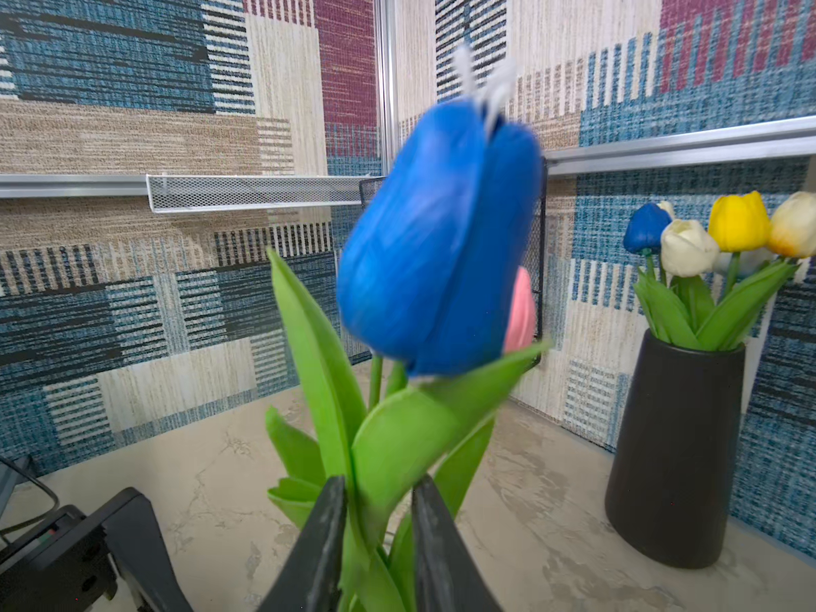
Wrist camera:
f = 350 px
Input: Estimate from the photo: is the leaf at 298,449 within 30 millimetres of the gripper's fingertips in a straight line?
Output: no
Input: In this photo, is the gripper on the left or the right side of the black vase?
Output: left
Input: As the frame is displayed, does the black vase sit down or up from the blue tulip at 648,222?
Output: down
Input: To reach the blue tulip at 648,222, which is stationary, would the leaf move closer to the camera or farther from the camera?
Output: farther
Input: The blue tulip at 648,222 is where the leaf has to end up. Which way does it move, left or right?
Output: right
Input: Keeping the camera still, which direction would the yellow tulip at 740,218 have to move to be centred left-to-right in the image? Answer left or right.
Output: left
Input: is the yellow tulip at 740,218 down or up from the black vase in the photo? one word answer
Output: up
